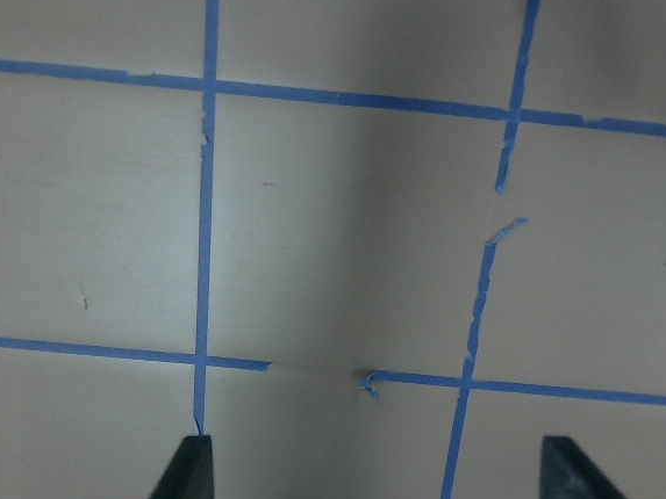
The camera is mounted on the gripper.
Input: Checking: how far is the surface at (524, 42) from my camera right now?
Output: 0.418 m
Input: Checking: how far is the surface at (1, 472) from my camera right now?
Output: 0.510 m
Input: Checking: how far is the surface at (178, 215) from my camera right now?
Output: 0.450 m
Input: Checking: how far is the surface at (34, 94) from my camera right now?
Output: 0.425 m
Input: Checking: how far is the surface at (113, 64) from my camera right now?
Output: 0.420 m
Input: Checking: how far is the surface at (357, 224) from my camera right now?
Output: 0.453 m
